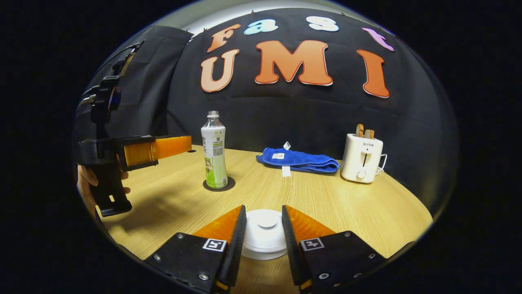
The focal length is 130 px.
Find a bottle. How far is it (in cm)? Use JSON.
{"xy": [214, 151], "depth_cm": 29.0}
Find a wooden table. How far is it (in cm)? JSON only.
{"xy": [346, 208], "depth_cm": 21.5}
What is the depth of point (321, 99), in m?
0.481
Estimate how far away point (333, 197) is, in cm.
26.7
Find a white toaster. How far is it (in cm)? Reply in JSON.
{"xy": [362, 157], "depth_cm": 30.2}
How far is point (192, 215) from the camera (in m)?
0.198
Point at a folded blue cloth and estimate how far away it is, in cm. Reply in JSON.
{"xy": [299, 160], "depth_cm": 48.7}
